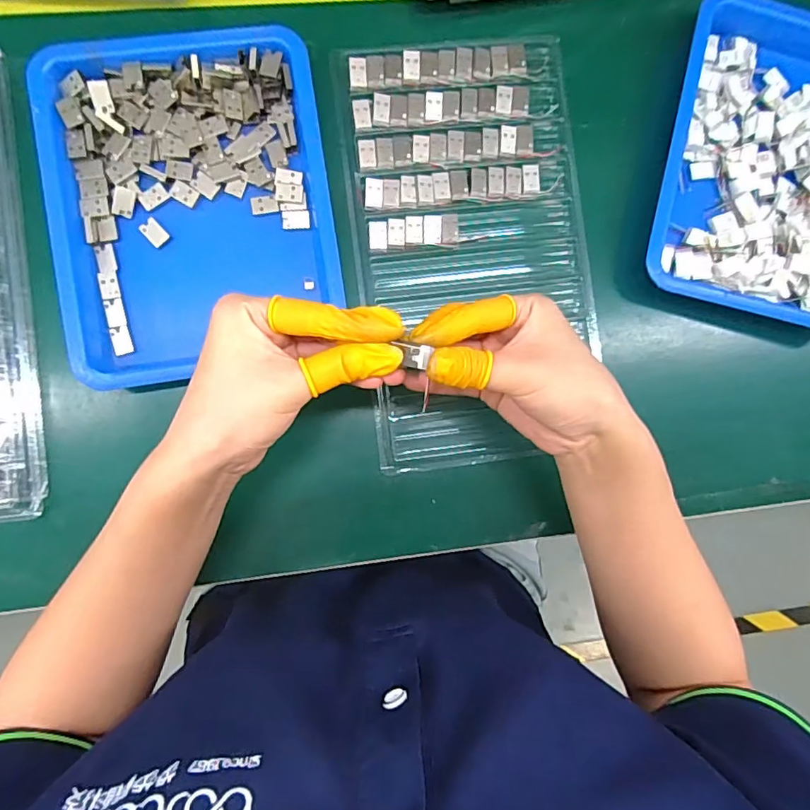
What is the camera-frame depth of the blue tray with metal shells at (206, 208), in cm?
33.6
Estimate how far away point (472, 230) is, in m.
0.355
